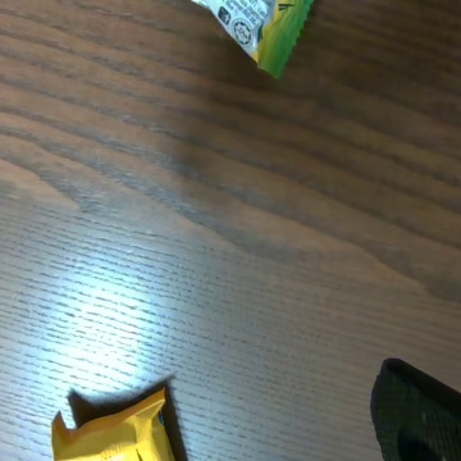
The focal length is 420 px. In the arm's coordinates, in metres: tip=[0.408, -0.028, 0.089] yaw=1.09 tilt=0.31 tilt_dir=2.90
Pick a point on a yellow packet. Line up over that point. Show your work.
Yellow packet: at (126, 436)
Spot straight below the gripper: (192, 270)
Gap right in the picture ≈ -0.027 m
Gap up in the picture ≈ -0.073 m
Picture right, in the arm's axes = (cos(yaw), sin(yaw)) = (cos(1.09), sin(1.09)) = (0.462, 0.887)
Picture up, in the arm's axes = (-sin(yaw), cos(yaw)) = (-0.887, 0.462)
Move = gap right × picture right + gap up × picture up = -0.027 × (0.462, 0.887) + (-0.073) × (-0.887, 0.462) = (0.052, -0.058) m
Target = tip + move = (0.408, -0.028) + (0.052, -0.058) = (0.460, -0.086) m
Length of the move = √(0.052² + (-0.058)²) = 0.078 m
Already lined up (within 0.02 m)? 0.078 ≥ 0.02, so no
